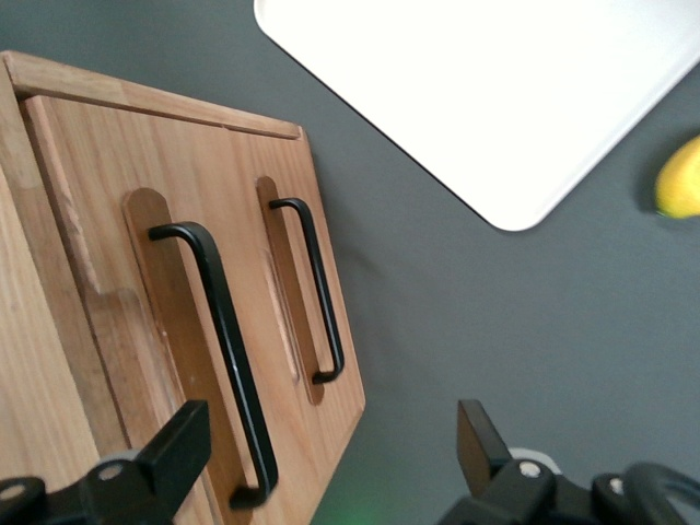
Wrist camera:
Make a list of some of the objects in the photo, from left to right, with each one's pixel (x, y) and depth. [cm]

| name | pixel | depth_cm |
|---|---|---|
| wooden cabinet | [91, 163] | 19.6 |
| white tray | [509, 105] | 40.4 |

